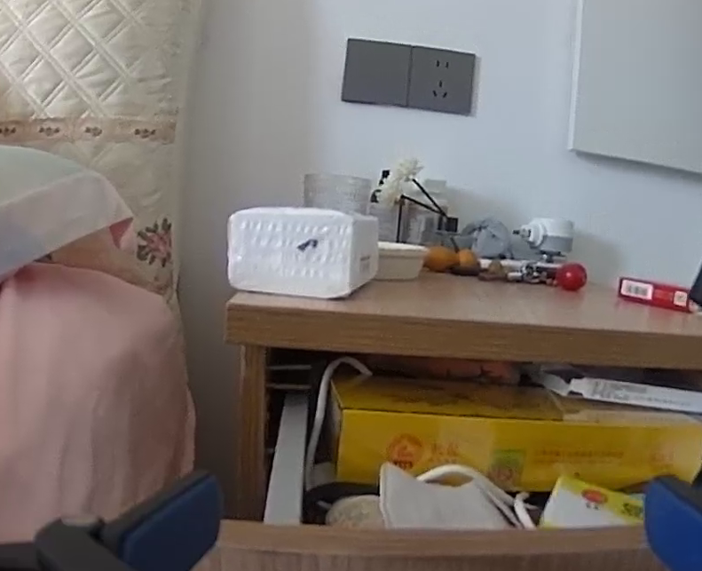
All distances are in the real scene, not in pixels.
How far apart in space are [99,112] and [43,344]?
1.225 ft

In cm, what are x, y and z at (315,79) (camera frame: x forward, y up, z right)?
(82.5, 26.7, -5.1)

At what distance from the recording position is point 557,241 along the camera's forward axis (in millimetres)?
805

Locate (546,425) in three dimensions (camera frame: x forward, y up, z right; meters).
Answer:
(0.407, -0.091, 0.126)

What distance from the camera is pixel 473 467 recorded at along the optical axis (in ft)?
1.305

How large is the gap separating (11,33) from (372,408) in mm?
614

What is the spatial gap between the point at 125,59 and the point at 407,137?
0.373 metres

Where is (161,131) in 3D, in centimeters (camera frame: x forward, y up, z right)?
(70.2, 17.2, -21.4)

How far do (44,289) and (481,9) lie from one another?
0.663m

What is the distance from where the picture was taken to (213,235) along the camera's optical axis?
32.96 inches

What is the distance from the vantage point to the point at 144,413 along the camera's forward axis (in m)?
0.492

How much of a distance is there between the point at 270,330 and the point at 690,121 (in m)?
0.743

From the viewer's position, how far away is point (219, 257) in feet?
2.757

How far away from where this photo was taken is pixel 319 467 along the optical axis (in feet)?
1.323

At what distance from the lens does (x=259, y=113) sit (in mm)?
825

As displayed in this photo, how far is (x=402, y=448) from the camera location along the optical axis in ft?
1.284

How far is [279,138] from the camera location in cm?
83.0

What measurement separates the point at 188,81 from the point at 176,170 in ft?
0.358

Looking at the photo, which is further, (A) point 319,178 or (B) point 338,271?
(A) point 319,178

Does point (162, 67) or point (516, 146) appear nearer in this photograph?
point (162, 67)

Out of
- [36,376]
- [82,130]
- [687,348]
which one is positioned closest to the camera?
[36,376]

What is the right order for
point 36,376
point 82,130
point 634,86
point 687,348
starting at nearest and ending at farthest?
point 36,376, point 687,348, point 82,130, point 634,86

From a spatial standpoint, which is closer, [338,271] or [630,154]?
[338,271]
